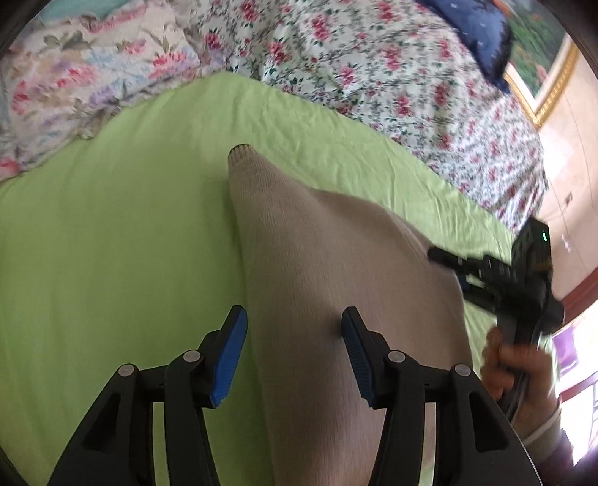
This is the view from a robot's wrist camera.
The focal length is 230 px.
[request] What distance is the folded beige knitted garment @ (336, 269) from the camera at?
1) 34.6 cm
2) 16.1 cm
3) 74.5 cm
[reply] 2
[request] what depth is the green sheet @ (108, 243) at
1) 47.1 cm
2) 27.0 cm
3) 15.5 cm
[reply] 3
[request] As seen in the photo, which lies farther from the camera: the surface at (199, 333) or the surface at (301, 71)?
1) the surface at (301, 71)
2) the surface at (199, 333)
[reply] 1
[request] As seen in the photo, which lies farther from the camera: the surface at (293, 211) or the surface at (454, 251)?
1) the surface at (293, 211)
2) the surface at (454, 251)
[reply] 2
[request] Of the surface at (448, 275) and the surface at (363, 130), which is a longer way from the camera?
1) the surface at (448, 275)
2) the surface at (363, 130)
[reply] 2
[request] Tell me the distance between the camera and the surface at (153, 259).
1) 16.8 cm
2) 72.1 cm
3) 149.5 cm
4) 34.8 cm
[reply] 1
